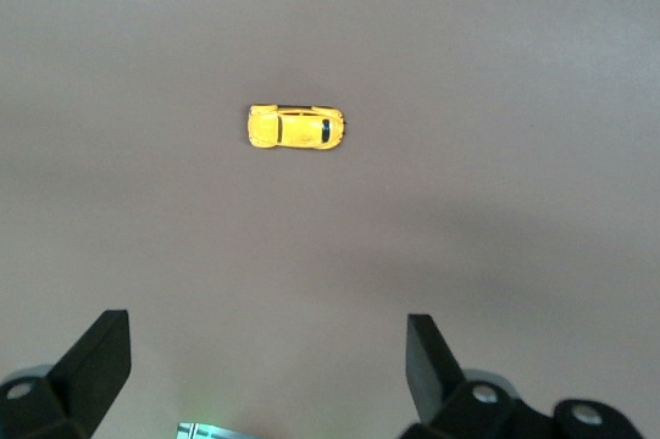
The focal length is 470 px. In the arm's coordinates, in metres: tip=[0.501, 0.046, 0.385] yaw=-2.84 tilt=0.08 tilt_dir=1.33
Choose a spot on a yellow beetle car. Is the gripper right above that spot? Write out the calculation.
Yellow beetle car: pixel (295, 126)
Going straight down, the gripper lands at: (303, 145)
Error right in the image ≈ -0.008 m
Error up in the image ≈ 0.022 m
Image right, in the arm's axes = (cos(yaw), sin(yaw)) = (cos(-2.84), sin(-2.84)) = (-0.955, -0.297)
Image up, in the arm's axes = (-sin(yaw), cos(yaw)) = (0.297, -0.955)
Move = error right × image right + error up × image up = -0.008 × (-0.955, -0.297) + 0.022 × (0.297, -0.955) = (0.014, -0.019) m
Goal = tip + move = (0.501, 0.046) + (0.014, -0.019) = (0.515, 0.027) m
Distance to move = √(0.014² + (-0.019)²) = 0.024 m
Lined up (within 0.02 m)? 0.024 ≥ 0.02, so no
